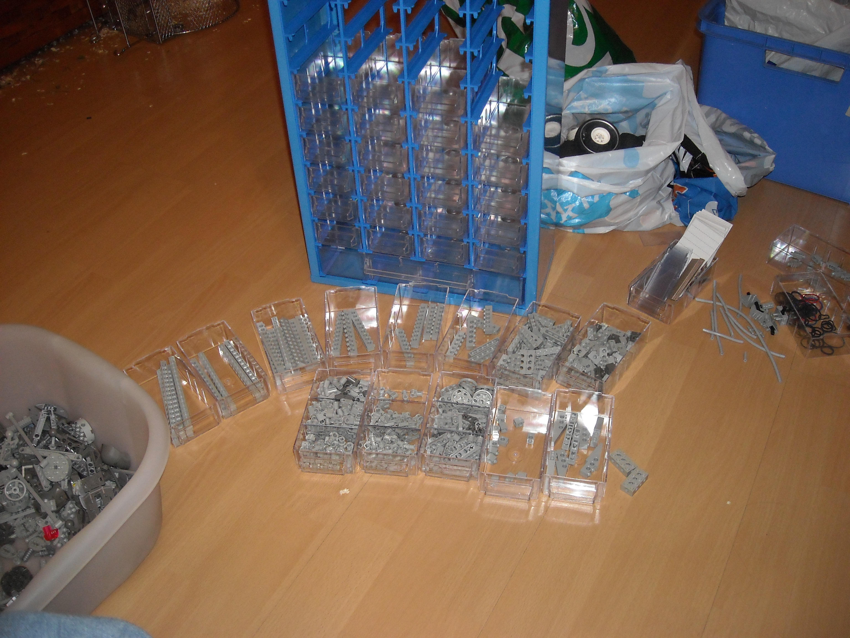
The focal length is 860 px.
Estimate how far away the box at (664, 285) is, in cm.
115.5
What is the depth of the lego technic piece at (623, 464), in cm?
94.7
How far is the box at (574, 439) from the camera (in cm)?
97.2
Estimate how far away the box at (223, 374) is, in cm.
106.3
